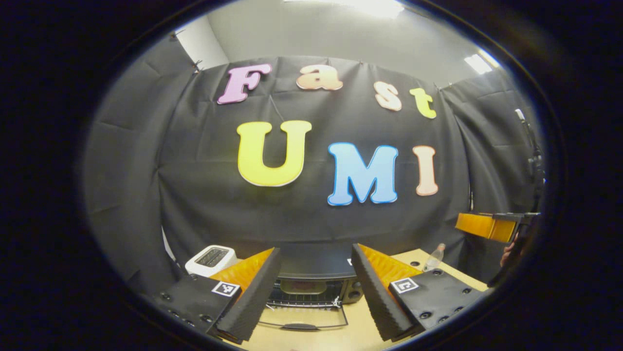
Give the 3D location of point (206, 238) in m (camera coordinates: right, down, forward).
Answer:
(-0.558, 0.363, 0.629)

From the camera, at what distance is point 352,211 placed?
2.267 ft

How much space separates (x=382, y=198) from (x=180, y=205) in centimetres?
106.6

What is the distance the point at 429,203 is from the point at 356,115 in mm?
707

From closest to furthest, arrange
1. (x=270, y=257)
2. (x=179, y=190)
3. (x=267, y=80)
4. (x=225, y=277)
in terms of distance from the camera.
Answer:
(x=225, y=277)
(x=270, y=257)
(x=179, y=190)
(x=267, y=80)

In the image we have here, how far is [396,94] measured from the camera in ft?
2.467

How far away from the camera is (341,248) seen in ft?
1.689

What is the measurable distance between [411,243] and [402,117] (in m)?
0.841

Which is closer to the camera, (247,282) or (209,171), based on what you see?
(247,282)

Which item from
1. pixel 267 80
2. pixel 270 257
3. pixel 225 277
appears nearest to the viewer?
pixel 225 277

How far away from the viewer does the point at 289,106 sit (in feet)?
2.325

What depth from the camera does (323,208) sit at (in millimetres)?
684

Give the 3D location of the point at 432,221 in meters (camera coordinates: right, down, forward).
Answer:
(0.750, 0.304, 0.712)

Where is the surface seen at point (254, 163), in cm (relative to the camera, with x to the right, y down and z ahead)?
(-25.5, -7.2, 66.2)

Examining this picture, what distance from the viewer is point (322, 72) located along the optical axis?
73.3 cm

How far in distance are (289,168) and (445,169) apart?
0.967 m

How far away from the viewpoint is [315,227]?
675 millimetres

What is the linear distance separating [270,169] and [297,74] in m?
0.653

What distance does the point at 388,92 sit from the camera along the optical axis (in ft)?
2.460

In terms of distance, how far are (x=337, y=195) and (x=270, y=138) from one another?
1.407 ft

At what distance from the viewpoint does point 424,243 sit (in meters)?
0.707
